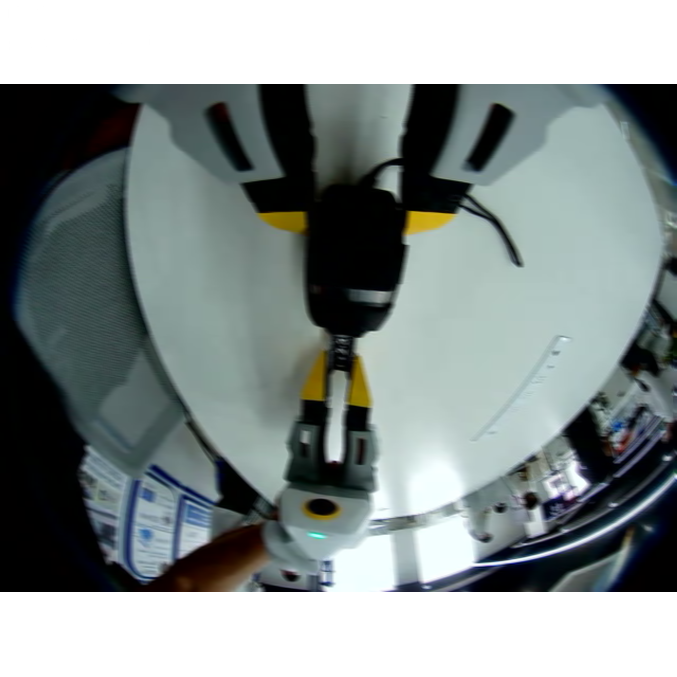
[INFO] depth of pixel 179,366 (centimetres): 24.2
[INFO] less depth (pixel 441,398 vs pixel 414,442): pixel 441,398
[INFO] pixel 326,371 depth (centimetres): 20.0
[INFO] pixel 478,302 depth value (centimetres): 19.2
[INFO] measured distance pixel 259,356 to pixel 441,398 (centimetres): 24.2
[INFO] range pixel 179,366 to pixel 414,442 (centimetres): 40.5
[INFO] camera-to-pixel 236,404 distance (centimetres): 28.6
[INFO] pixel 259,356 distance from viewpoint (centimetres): 23.0
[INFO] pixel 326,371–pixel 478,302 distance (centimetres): 16.3
